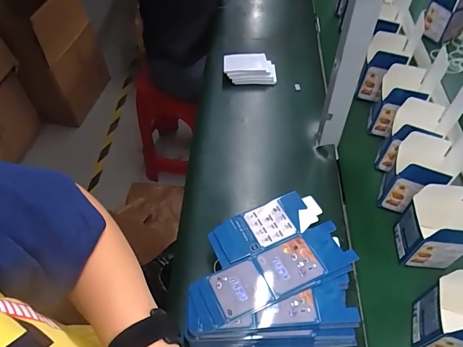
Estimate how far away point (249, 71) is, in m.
0.879
